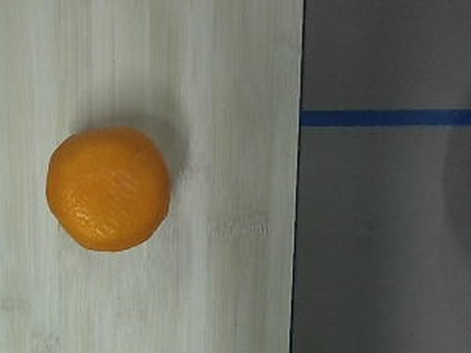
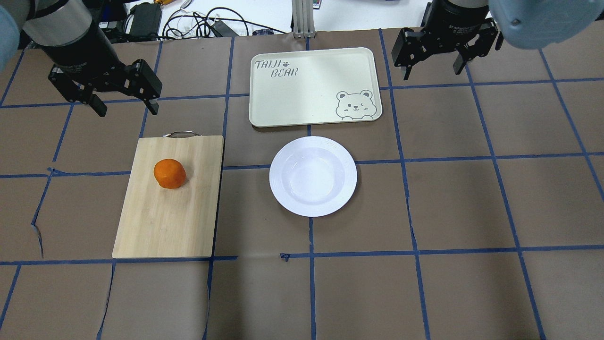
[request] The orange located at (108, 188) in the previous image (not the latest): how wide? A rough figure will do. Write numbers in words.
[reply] Seven centimetres
